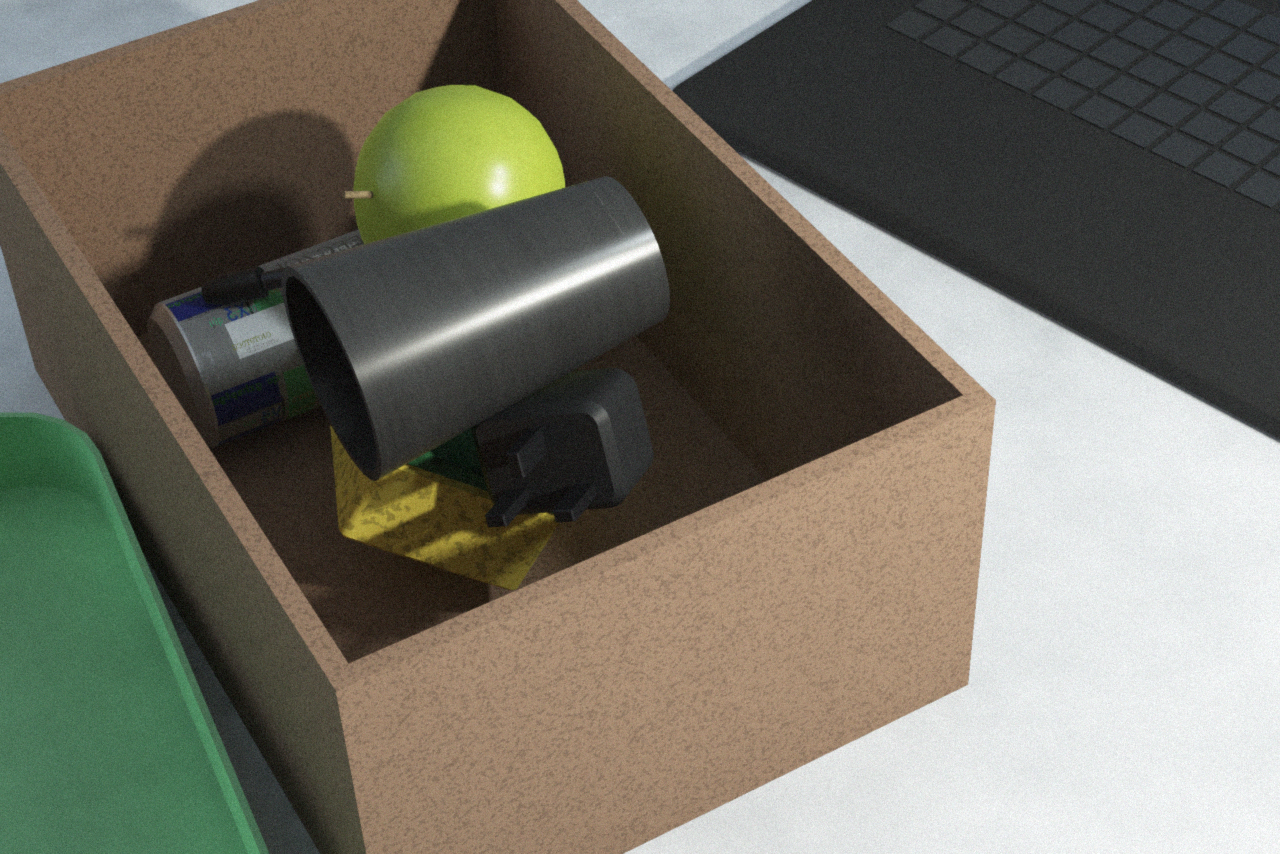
Which is nearer in depth, the point at (292, 372) or the cup @ (470, 315)?
Answer:
the cup @ (470, 315)
distance camera the plug @ (565, 448)
Give it in centimeters.
Answer:
approximately 67.8cm
What margin of depth does the point at (988, 274) have over the point at (366, 323), in centimeters?
Answer:
approximately 22.2cm
The point at (721, 336): more than 40cm from the lens or not? Yes or no?
Answer:
yes
What depth would a depth sensor at the camera report for the point at (646, 474), in centimeters?
Answer:
approximately 78.9cm
If I'm looking through this camera, how far away is the point at (1023, 395), in centimeters?
Answer:
approximately 81.6cm
Roughly how far is the plug @ (565, 448) from the point at (1023, 395) in the actual scene, in centimeters?
Answer:
approximately 21.0cm
